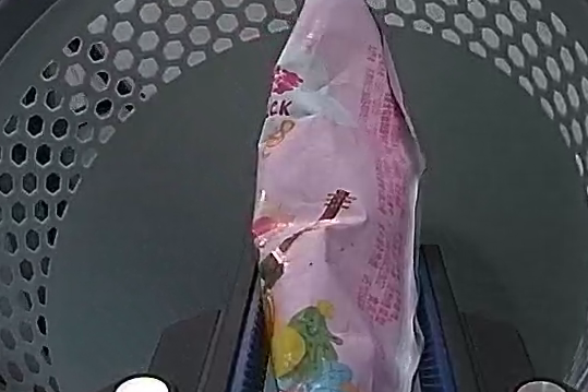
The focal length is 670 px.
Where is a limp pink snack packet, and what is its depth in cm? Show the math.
Pixel: (338, 156)
Endpoints: (259, 260), (412, 261)
Apparent size = sqrt((412 - 259)^2 + (261 - 260)^2) = 153 px
Physical size: about 2.5 cm
Depth = focal length * physical size / apparent size = 670 * 2.5 / 153 = 10.9 cm
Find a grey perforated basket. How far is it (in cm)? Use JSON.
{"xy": [108, 87], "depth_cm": 28.9}
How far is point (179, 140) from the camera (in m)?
0.315
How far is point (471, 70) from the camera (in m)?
0.281
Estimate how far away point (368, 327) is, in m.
0.100
